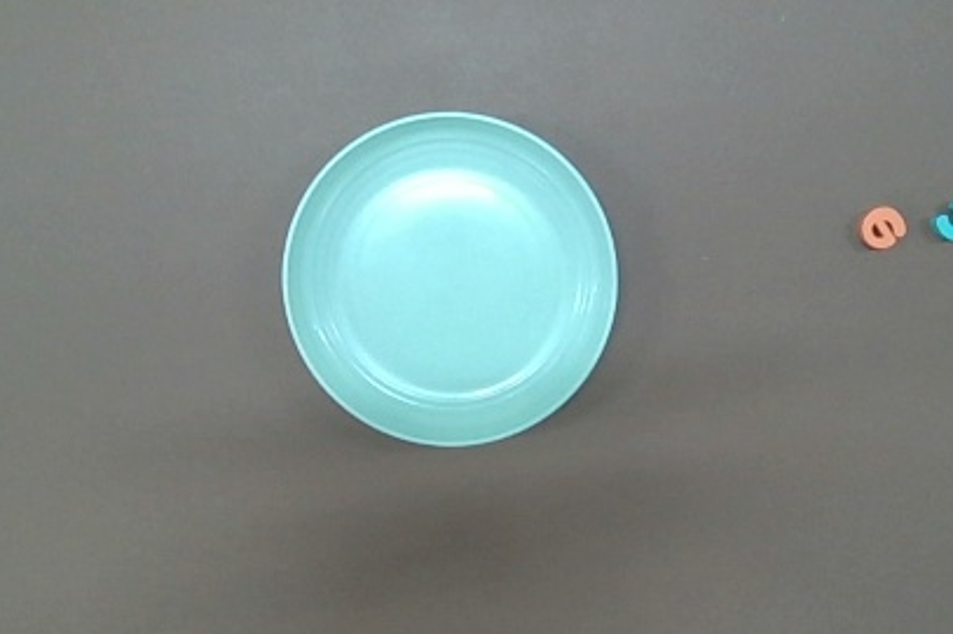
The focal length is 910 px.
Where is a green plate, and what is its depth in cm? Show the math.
Location: (453, 251)
Edge pixels: (284, 279), (616, 279)
Size in the image = 616 − 284 = 332 px
Actual size ≈ 19.6 cm
Distance = focal length × actual size / size in the image = 910 × 19.6 / 332 = 53.7 cm
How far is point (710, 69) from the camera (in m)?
0.540
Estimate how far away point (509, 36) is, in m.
0.535
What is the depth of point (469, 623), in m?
0.591
